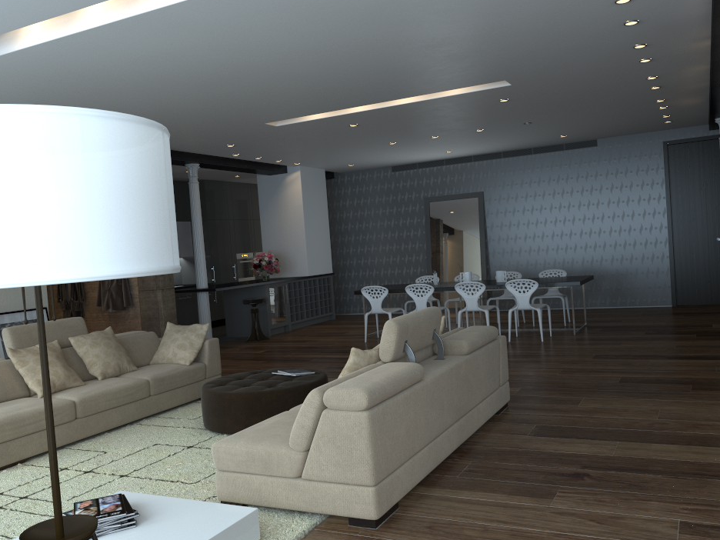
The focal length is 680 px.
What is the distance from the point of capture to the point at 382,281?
46.2 feet

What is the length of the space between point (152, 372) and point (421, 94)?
3991 millimetres

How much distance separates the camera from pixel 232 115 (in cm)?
774

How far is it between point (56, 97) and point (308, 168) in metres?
6.84

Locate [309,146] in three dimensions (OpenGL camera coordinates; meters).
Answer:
(-0.77, 1.89, -10.47)

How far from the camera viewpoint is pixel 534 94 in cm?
781

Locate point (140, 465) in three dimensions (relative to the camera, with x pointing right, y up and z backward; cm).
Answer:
(-150, -133, -467)

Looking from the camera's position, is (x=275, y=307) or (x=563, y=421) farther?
(x=275, y=307)

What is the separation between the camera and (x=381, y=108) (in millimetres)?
8003

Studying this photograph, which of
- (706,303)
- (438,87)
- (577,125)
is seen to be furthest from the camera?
(706,303)

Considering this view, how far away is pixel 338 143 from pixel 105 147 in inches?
356

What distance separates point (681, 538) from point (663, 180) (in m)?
9.74

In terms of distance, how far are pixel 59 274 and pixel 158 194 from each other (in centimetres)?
32

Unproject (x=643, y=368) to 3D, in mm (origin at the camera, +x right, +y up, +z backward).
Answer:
(2798, -968, -6716)

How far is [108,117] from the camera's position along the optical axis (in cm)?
150

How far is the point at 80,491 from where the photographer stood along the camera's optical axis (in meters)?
4.21

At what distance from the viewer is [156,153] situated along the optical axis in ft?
5.38

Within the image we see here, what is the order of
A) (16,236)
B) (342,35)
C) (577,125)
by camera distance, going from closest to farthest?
(16,236), (342,35), (577,125)

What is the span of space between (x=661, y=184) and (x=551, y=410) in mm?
7651

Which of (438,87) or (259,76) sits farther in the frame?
(438,87)

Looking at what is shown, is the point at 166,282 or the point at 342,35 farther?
the point at 166,282

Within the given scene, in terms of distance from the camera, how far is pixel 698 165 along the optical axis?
1140cm

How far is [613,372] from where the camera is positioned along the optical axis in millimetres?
6607
